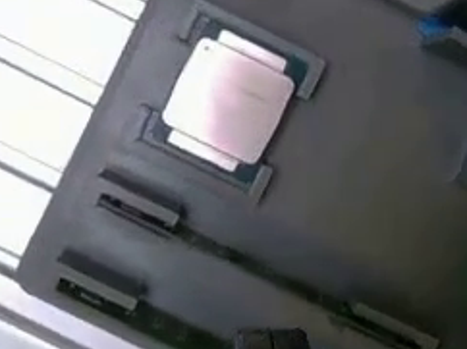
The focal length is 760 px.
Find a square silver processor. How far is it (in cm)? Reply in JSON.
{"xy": [234, 89], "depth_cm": 29.5}
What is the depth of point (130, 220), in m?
0.29
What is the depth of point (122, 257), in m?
0.31
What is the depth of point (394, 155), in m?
0.31
